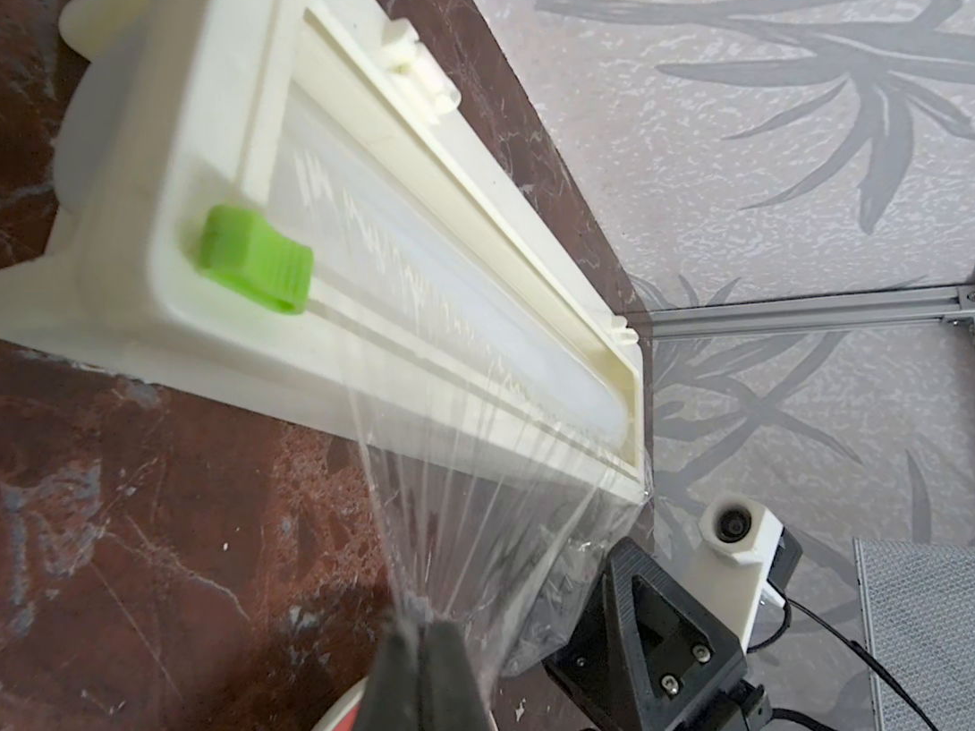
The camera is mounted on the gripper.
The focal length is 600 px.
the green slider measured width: 0.011 m
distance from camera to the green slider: 0.096 m
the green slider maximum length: 0.019 m
